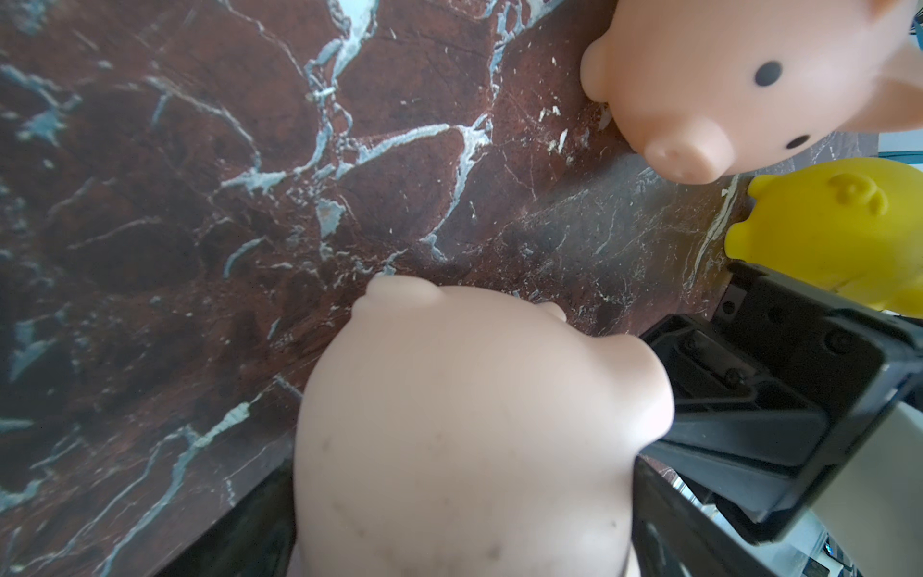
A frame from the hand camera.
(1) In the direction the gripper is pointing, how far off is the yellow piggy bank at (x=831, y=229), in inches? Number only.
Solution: 5.9
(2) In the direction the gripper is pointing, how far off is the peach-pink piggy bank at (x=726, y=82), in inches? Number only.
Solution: 2.9
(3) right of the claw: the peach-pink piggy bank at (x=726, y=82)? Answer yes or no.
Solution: yes
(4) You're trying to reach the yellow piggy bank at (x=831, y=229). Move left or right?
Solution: right
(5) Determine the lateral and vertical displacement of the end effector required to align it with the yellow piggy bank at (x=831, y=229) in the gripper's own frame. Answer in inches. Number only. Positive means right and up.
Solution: (9.9, 0.9)
